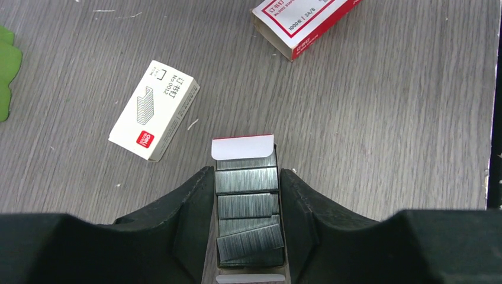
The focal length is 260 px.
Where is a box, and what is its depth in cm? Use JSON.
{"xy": [150, 118], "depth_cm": 15.0}
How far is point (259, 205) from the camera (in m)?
0.134
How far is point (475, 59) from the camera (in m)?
0.155
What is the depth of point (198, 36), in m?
0.176
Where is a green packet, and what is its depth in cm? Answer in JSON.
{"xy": [15, 55], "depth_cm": 18.2}
